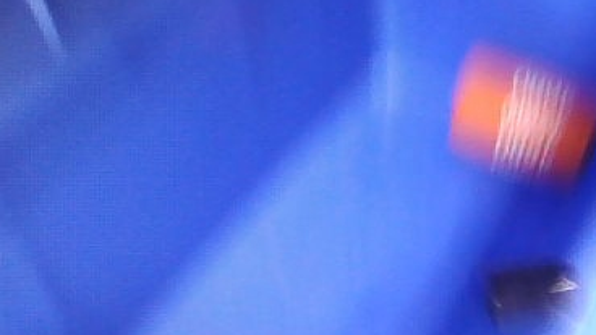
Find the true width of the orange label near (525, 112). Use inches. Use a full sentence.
The orange label near (525, 112) is roughly 3.1 in across.
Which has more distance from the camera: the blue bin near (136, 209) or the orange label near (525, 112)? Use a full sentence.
Measured from the camera, the farther of the orange label near (525, 112) and the blue bin near (136, 209) is the orange label.
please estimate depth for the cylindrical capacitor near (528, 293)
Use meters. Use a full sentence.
The cylindrical capacitor near (528, 293) appears at a camera distance of 0.378 m.
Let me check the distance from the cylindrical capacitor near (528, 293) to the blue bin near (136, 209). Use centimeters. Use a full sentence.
The distance of the cylindrical capacitor near (528, 293) from the blue bin near (136, 209) is about 17.6 cm.
